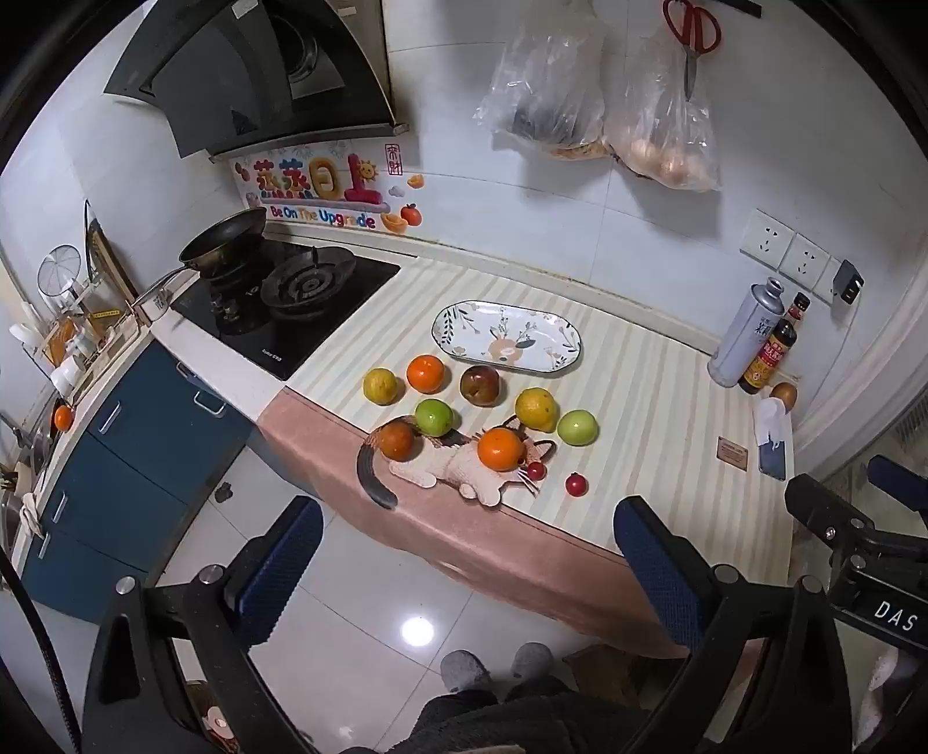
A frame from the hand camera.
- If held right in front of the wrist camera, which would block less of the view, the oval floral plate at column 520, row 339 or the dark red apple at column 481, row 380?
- the dark red apple
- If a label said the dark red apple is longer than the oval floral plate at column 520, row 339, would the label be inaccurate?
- yes
